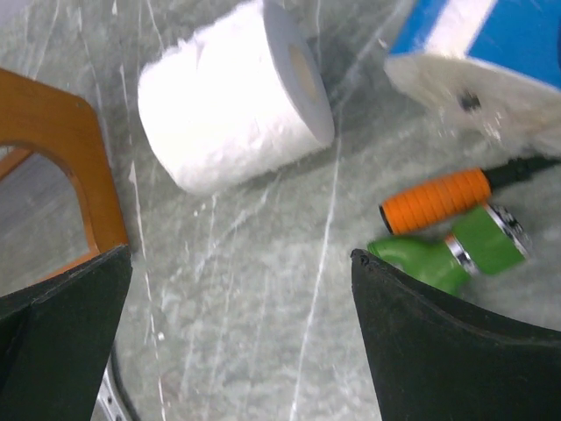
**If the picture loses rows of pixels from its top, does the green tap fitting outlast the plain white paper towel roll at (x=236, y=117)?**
yes

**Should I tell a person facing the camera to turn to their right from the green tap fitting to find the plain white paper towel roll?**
yes

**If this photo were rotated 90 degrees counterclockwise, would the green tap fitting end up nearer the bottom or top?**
top

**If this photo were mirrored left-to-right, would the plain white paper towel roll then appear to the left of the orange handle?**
no

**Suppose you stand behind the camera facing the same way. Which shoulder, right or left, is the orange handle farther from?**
left

